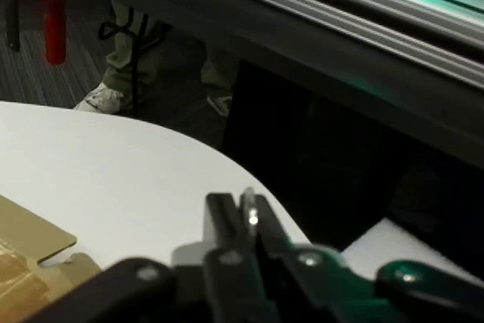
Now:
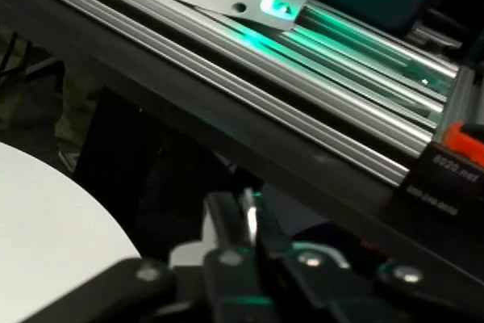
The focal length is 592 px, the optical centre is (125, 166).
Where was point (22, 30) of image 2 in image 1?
[155, 12]
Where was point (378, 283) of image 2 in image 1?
on the gripper
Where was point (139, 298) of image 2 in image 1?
on the gripper
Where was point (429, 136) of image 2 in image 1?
out of view
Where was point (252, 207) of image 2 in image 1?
on the gripper
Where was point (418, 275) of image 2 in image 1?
on the gripper
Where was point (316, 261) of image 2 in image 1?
on the gripper
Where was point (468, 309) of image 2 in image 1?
on the gripper
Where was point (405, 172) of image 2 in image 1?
out of view
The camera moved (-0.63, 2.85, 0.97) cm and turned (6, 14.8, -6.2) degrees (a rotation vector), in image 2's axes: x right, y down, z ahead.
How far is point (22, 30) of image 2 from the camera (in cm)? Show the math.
Match in image 1: (155, 12)
Lens distortion: small
With the camera's turn undone = (155, 12) rotated by (-6, -14.8, 6.2) degrees = (15, 71)
Shift in y = 71 − 30 = 41 px
Pixels from centre = 71 − 166 = -95 px
Depth = (focal length × move down − pixels from centre × move ahead) ÷ shift = (592 × 2.85 − (-95) × 0.97) ÷ 41 = (1687.2 − (-92.15)) ÷ 41 = 1779.35 ÷ 41 = 43.4 cm
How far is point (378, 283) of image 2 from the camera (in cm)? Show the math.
Match in image 1: it moves with the camera, so can't triangulate
Estimated depth ≈ 11.9 cm
